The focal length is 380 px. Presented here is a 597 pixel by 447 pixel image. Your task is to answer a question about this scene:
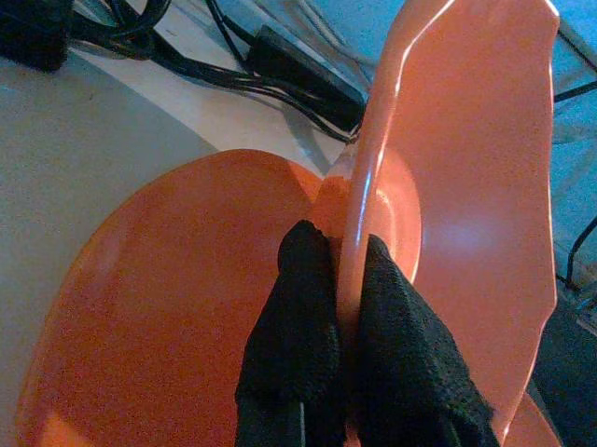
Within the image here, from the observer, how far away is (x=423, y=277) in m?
0.187

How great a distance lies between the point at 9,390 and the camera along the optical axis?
86mm

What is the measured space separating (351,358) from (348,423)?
0.036 feet

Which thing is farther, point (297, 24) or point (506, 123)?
point (297, 24)

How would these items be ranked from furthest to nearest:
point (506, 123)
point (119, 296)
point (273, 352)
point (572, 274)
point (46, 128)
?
1. point (572, 274)
2. point (506, 123)
3. point (46, 128)
4. point (119, 296)
5. point (273, 352)

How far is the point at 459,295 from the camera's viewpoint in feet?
0.611

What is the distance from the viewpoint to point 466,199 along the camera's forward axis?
18.8 centimetres

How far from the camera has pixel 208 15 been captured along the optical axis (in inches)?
12.38

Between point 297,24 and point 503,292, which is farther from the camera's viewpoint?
point 297,24

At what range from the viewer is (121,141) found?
0.538 ft

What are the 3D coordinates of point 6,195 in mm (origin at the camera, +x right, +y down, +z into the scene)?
(-93, -9, 118)

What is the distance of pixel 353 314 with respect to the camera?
0.067 m

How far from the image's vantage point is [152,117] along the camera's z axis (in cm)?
18.7

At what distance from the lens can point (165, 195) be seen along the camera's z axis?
0.146 m

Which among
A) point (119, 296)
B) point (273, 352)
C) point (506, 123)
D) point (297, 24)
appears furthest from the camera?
point (297, 24)

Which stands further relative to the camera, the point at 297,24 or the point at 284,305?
the point at 297,24

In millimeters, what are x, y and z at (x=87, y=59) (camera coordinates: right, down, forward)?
(-105, -82, 183)

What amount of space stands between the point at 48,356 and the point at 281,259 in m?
0.068

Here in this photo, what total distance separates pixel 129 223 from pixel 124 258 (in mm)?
15

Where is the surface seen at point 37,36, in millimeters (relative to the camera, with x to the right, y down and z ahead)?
(-111, -80, 158)

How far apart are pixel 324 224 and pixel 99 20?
0.621ft

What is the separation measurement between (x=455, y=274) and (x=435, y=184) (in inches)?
1.82

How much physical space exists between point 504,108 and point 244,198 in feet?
0.407
